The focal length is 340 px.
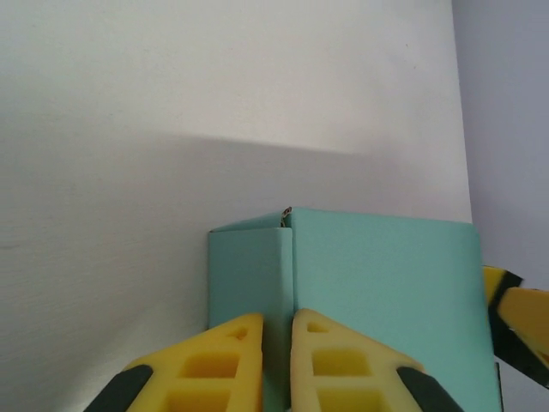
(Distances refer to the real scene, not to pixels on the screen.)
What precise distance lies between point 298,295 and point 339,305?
0.017 m

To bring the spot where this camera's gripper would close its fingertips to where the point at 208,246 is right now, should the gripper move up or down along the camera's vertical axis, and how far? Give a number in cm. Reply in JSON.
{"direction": "up", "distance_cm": 2.0}

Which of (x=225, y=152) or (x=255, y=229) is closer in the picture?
(x=255, y=229)

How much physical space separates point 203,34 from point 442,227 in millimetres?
136

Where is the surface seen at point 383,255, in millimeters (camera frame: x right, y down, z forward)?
(41, 18, 123)

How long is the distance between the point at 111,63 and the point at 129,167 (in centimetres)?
3.0

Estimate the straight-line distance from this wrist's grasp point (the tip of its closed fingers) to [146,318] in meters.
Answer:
0.040

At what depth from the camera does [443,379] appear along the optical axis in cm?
14.3

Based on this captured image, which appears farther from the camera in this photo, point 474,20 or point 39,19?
point 474,20

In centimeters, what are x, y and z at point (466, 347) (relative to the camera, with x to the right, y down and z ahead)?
(9.3, 6.7, 15.9)

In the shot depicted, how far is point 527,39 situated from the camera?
55.8 cm

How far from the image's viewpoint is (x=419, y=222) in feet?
0.482

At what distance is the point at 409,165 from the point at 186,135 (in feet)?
0.824

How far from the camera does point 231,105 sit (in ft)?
0.437

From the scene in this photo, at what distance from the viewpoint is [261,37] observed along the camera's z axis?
0.497 feet

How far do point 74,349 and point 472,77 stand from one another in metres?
0.722

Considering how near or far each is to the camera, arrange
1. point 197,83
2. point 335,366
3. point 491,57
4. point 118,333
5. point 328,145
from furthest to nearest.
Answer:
point 491,57 → point 328,145 → point 197,83 → point 118,333 → point 335,366

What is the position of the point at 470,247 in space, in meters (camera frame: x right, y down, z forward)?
(0.108, 0.023, 0.182)

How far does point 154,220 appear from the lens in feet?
0.340

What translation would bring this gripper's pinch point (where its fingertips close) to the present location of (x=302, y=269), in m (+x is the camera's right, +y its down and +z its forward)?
(0.007, -0.017, 0.002)

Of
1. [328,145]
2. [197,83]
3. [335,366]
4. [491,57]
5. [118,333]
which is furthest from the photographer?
[491,57]

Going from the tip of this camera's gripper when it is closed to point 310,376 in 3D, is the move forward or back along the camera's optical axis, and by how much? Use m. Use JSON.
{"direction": "back", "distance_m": 0.032}

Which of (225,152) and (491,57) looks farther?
(491,57)

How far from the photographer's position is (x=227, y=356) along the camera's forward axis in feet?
0.231

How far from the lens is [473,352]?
0.537ft

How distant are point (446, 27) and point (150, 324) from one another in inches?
23.57

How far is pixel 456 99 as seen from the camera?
1.753ft
